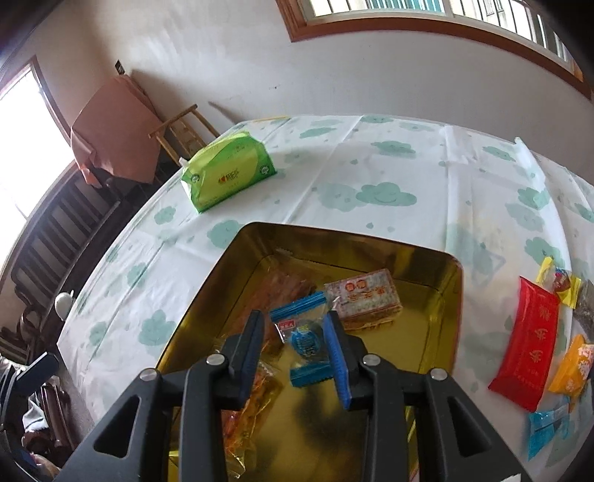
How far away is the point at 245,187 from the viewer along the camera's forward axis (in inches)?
12.66

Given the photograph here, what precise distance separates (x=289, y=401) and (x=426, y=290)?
0.445ft

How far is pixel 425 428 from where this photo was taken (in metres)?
0.049

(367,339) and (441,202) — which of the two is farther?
(441,202)

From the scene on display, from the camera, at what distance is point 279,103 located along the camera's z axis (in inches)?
43.61

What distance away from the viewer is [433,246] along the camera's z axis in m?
0.184

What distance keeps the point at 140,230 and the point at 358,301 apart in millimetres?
415

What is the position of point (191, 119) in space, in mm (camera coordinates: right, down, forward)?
(-734, -999, 1319)

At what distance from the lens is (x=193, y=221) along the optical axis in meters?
0.319

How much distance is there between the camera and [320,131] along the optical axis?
1.267 feet

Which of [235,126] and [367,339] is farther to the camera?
[235,126]

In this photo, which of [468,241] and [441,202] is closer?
[468,241]

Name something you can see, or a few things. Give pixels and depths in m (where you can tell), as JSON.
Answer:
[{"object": "orange packet", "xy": [572, 367]}, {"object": "long red packet", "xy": [531, 341]}, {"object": "blue packet", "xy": [550, 426]}, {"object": "blue-wrapped candy", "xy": [308, 343], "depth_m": 0.145}, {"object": "yellow candy", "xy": [557, 282]}, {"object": "square red-printed packet", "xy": [364, 297], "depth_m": 0.151}]

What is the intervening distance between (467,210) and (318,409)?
24.3 cm

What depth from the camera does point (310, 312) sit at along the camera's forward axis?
15.8cm

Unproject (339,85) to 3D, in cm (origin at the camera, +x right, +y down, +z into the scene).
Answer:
(22.8, -83.7, 86.9)

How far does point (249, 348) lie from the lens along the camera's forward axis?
0.089 m

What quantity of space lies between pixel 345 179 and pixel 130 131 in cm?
213.6
